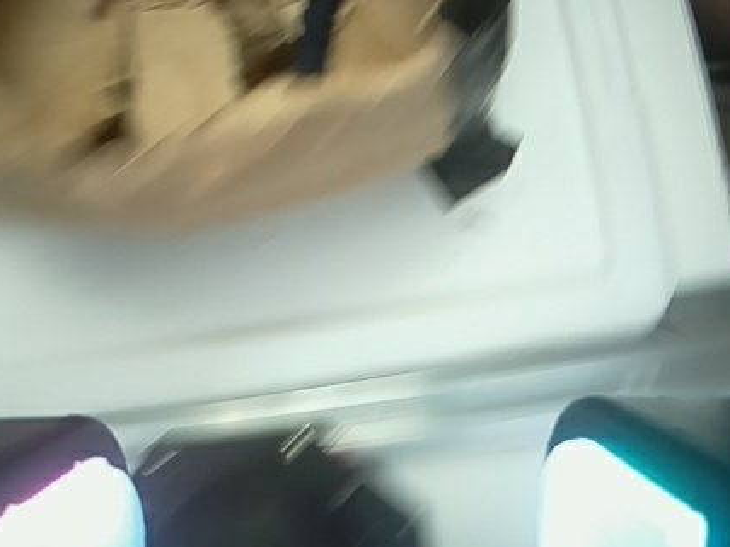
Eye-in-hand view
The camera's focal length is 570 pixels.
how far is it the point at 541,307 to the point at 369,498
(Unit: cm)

11.4

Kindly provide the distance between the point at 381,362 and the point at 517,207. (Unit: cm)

9.5

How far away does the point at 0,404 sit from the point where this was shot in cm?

24.3

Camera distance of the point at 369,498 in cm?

23.5

